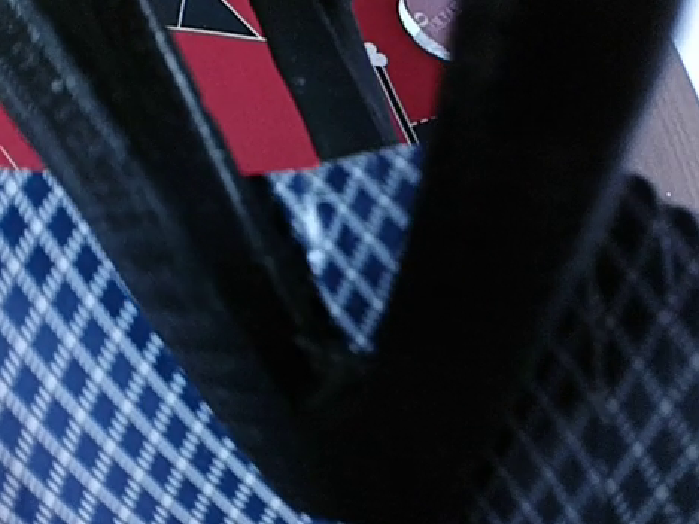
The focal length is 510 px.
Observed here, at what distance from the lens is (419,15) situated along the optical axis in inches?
10.93

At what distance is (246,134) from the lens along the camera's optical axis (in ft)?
0.75

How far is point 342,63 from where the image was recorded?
7.8 cm

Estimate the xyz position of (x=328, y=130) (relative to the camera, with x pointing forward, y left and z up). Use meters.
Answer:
(0.081, 0.003, 0.022)

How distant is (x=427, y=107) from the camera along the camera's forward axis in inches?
10.66

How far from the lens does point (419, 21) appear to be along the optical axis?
277 mm

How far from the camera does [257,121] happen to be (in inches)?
9.12

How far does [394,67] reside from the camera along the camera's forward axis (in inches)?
10.52

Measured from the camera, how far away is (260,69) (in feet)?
0.78

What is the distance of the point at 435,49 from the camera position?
0.28m

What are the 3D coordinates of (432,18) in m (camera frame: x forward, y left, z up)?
(0.280, -0.051, 0.147)

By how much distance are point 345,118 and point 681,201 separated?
0.39 m

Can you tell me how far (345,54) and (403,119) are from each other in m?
0.19

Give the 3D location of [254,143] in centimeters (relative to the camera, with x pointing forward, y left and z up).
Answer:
(22.9, 4.4, 5.5)

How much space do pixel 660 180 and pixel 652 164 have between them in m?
0.01
